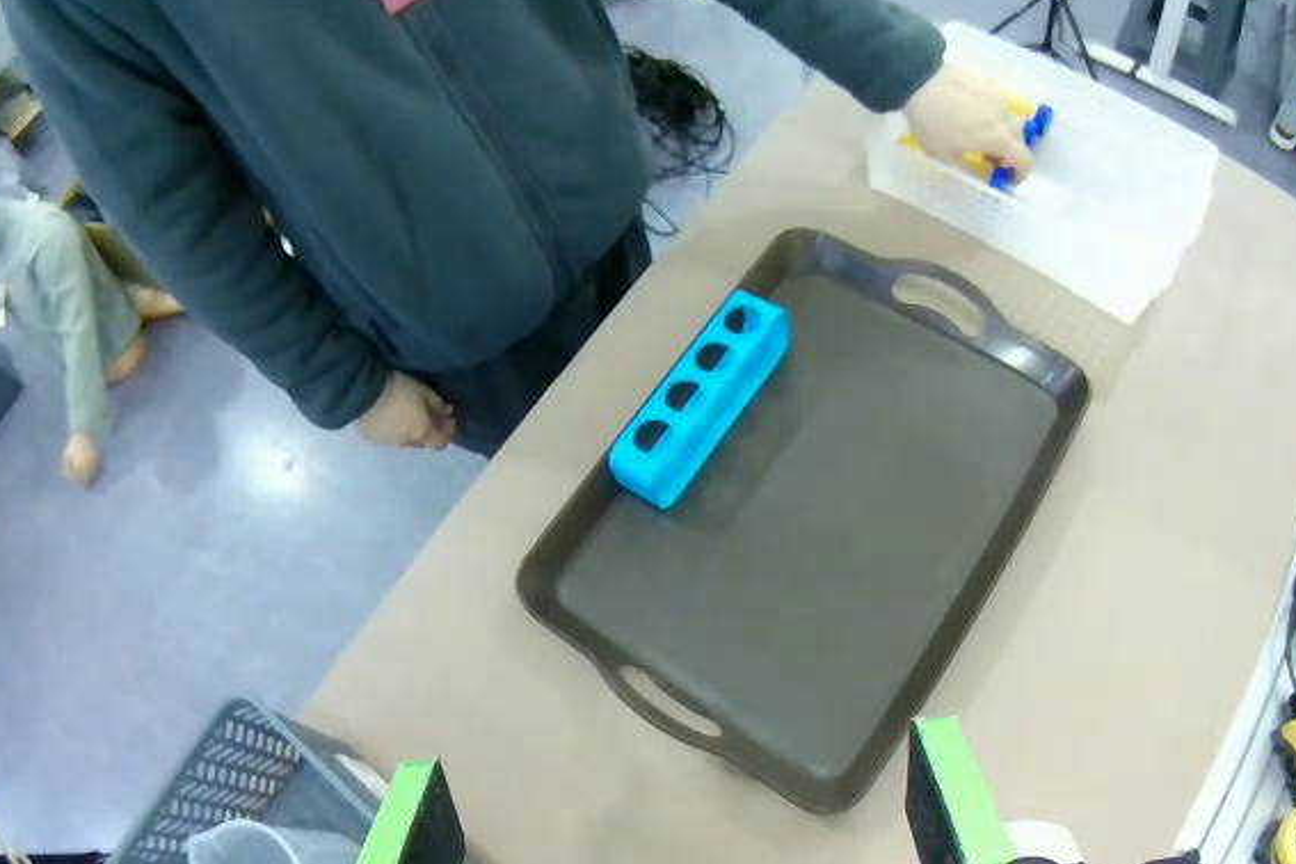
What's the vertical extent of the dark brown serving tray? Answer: About 0.7 in
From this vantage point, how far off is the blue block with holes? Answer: About 23.4 in
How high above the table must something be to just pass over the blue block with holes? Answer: About 2.5 in
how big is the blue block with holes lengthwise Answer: About 6.9 in
